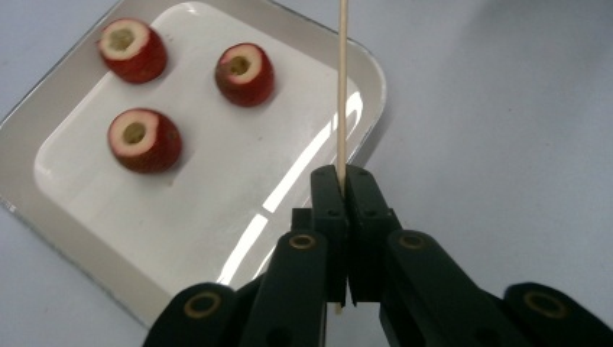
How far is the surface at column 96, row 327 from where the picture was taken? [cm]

Roughly 13.8 centimeters.

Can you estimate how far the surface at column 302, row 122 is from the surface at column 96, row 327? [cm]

About 13.3 centimeters apart.

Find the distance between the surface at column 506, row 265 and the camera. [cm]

Depth: 13.5 centimeters.

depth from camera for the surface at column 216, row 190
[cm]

That's 15.0 centimeters.

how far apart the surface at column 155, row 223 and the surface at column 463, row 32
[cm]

The distance is about 18.7 centimeters.

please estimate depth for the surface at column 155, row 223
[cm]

It's 14.8 centimeters away.

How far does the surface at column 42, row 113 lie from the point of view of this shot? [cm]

It's roughly 15.8 centimeters from the lens.

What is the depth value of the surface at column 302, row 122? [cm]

It's 15.7 centimeters away.

